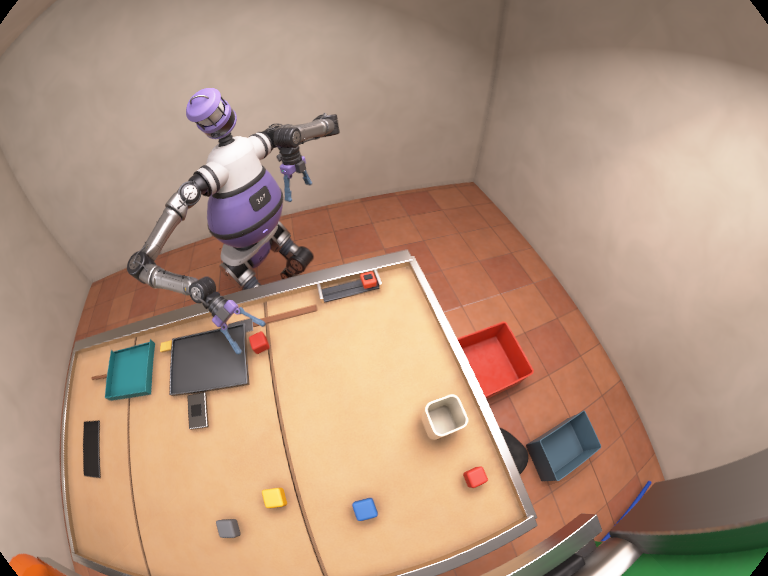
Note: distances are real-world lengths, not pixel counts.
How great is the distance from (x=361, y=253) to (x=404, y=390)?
1.511m

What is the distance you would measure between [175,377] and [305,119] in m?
1.945

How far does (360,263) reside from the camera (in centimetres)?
104.4

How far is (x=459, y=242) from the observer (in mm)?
2254

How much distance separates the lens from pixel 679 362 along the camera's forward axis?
38.25 inches

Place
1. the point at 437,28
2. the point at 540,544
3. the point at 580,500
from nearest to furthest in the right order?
the point at 540,544, the point at 580,500, the point at 437,28

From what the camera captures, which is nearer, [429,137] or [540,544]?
[540,544]

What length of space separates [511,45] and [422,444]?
273.3 centimetres

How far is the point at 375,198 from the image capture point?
261.6cm

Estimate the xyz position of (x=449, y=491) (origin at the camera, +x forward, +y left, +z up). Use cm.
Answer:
(60.2, -17.6, -54.6)

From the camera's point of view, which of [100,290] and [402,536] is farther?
[100,290]

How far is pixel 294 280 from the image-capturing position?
3.263 feet

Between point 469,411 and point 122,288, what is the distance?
3130 millimetres

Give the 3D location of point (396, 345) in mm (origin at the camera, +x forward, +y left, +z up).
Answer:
(876, -40, -182)

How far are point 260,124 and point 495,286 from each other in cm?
216.6

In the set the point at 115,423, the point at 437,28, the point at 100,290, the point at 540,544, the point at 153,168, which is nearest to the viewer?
the point at 540,544

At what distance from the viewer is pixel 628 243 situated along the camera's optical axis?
1278 mm

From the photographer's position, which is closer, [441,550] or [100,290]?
[441,550]

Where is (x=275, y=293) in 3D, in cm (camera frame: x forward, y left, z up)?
(95.9, 39.0, -2.0)

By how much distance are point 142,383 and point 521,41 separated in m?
3.115

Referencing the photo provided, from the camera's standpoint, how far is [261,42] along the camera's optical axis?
124.8 centimetres

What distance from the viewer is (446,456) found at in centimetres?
66.4

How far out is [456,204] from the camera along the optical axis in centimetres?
258.0
